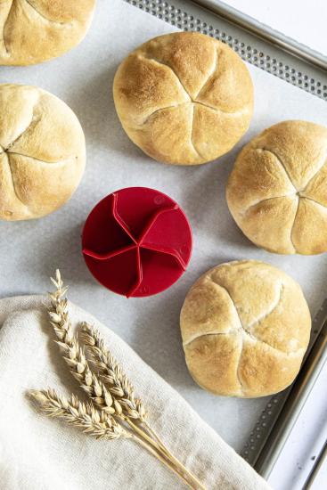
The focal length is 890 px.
**Question:** The red plastic bread stamp — depth?
**Answer:** 57.9 centimeters

**Question:** From end to end, how long is the wheat ear at 76,350?
**Answer:** 9.5 centimeters

**Question:** Distance of the wheat ear at 76,350 from the lens?
**Answer:** 58.5 centimeters

**Question:** Find the true width of the golden brown bread roll at 184,98.
**Answer:** 9.1 centimeters

**Question:** What's the actual width across the red plastic bread stamp?
**Answer:** 7.3 centimeters

**Question:** Find the distance between the wheat ear at 76,350 and the red plastic bread stamp at 136,241.
**Answer:** 8.2 centimeters

**Question:** Tell me if the wheat ear at 76,350 would slide into a 3 centimeters opening without touching the sides. Write 1 for yes and 0 for no.
**Answer:** 1

